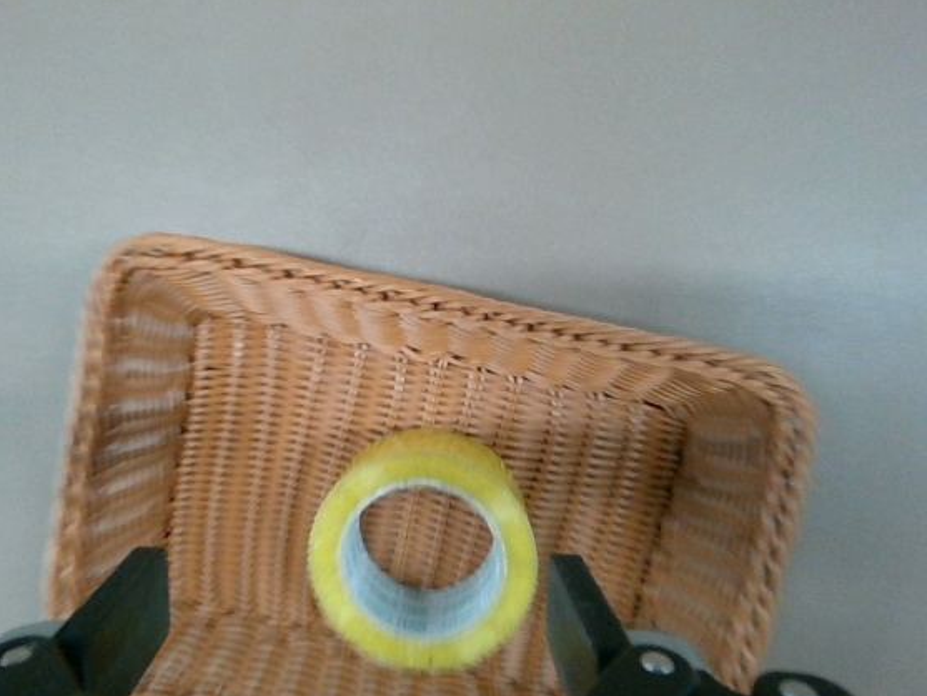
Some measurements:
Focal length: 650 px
(1) What does the tape at x=400, y=625 measure across in cm?
Solution: Around 11.1 cm, I'd say.
